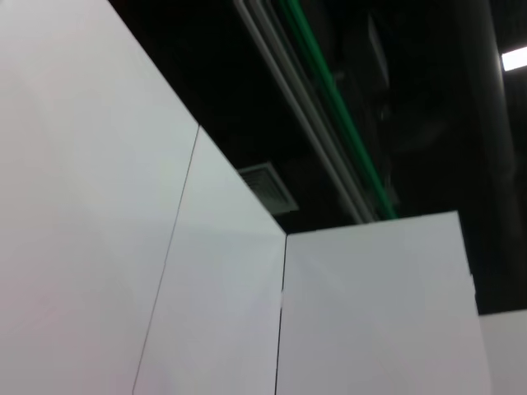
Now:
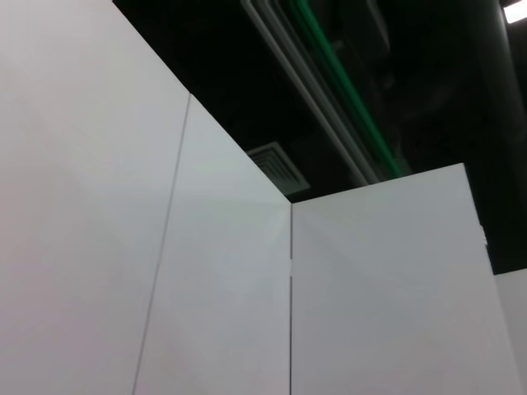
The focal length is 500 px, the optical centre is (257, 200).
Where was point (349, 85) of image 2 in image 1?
[346, 114]
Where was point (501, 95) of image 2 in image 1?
[493, 136]
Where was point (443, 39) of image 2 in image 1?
[441, 78]
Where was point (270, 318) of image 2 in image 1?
[258, 354]
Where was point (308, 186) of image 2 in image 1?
[297, 208]
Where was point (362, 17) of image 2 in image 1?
[365, 50]
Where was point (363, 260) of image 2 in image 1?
[353, 301]
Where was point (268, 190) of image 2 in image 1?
[264, 222]
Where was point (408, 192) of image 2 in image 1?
[401, 237]
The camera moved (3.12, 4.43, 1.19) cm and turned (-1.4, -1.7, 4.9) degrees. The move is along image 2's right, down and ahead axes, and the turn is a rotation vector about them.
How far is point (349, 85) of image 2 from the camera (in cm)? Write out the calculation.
Match in image 1: (346, 114)
Lens distortion: small
With the camera's turn undone = (346, 114) rotated by (1.4, 1.7, -4.9) degrees = (354, 93)
Disparity in y = 93 − 85 = 8 px, too small to triangulate
Estimated depth ≈ 294.5 cm
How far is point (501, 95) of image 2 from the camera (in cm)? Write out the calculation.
Match in image 1: (493, 136)
Lens distortion: small
With the camera's turn undone = (493, 136) rotated by (1.4, 1.7, -4.9) degrees = (505, 102)
Disparity in y = 102 − 95 = 7 px, too small to triangulate
Estimated depth ≈ 341.2 cm
